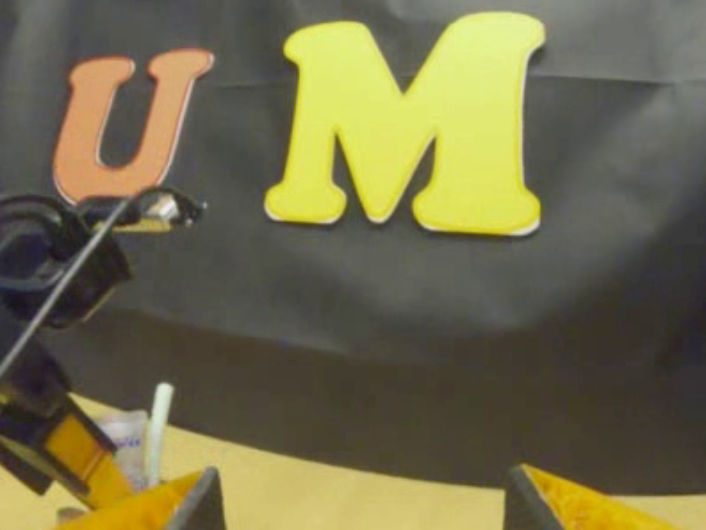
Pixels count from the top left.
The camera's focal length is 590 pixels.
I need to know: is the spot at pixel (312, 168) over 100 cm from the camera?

no

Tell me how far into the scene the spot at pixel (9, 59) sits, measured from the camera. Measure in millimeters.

That's 1005 mm.

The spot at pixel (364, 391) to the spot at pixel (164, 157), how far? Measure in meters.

Just about 0.504 m.

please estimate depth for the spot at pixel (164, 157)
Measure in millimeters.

Looks like 854 mm.

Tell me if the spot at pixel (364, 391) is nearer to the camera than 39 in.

yes

